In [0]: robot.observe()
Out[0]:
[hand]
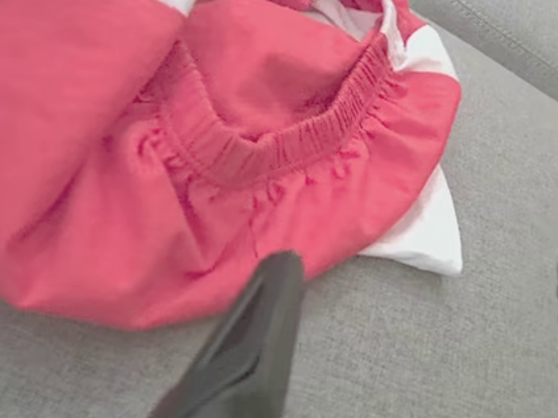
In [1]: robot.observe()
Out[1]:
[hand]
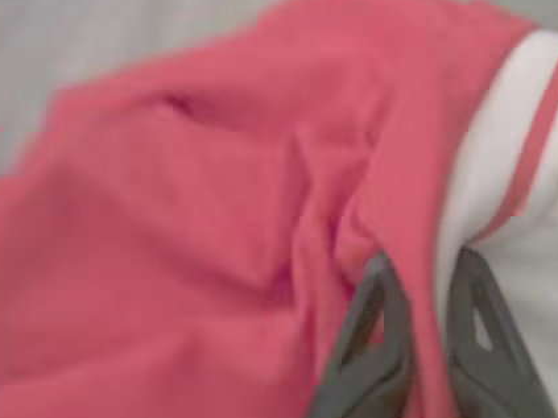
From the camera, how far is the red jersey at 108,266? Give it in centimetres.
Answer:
around 16.3 centimetres
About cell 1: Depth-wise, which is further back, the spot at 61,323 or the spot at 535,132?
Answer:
the spot at 61,323
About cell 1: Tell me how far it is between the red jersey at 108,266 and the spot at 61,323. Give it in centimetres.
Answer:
around 1.7 centimetres
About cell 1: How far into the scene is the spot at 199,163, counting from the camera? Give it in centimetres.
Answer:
around 17.0 centimetres
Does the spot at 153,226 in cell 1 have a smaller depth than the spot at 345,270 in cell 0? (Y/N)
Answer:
Y
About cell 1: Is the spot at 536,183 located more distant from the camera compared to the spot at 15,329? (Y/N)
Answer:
N
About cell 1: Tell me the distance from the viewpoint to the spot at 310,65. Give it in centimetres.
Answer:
around 17.5 centimetres
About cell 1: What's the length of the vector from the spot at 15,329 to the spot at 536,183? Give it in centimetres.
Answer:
around 12.3 centimetres
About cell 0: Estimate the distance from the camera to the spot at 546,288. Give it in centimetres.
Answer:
around 29.7 centimetres
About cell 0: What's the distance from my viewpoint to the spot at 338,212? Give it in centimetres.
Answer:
around 24.3 centimetres
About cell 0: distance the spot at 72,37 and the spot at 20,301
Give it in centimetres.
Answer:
around 8.0 centimetres
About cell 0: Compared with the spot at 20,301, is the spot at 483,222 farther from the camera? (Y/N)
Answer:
Y
